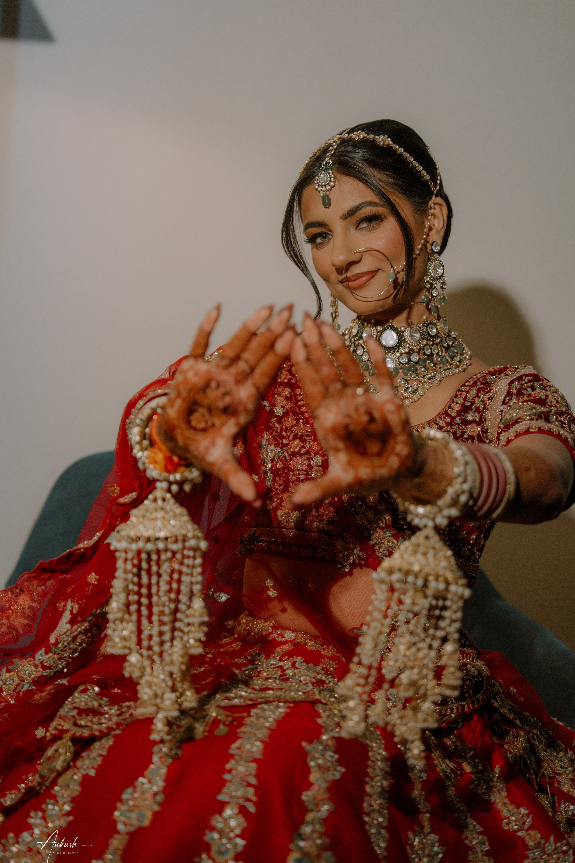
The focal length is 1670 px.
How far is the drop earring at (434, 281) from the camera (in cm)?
196.2
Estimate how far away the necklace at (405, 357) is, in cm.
200.0
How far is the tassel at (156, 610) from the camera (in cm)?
154.0
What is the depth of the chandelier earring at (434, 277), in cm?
196.2
